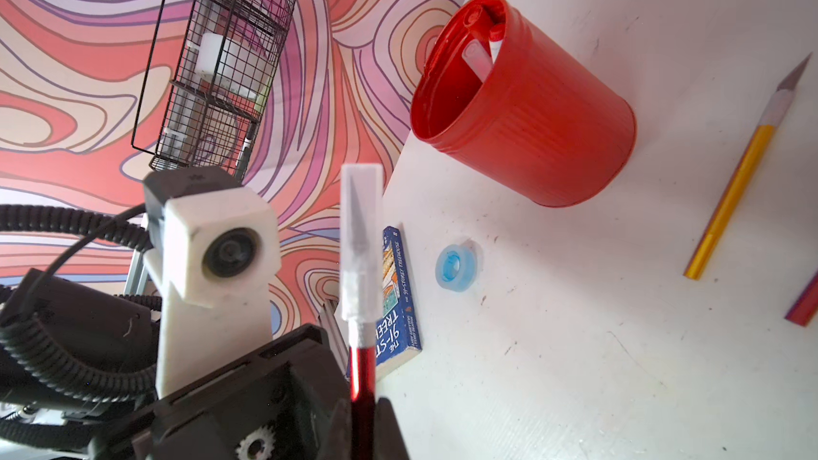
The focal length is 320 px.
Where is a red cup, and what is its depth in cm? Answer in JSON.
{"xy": [537, 127], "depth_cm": 22.8}
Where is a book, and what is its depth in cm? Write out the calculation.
Location: (397, 327)
Edges: (398, 230), (398, 366)
Span in the image = 366 - 230 = 136 px
Real span ~ 19.7 cm
Depth = focal length * real span / span in the image = 320 * 19.7 / 136 = 46.4 cm
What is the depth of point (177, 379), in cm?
13.4
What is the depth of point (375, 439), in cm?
7.6
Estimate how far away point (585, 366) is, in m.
0.25
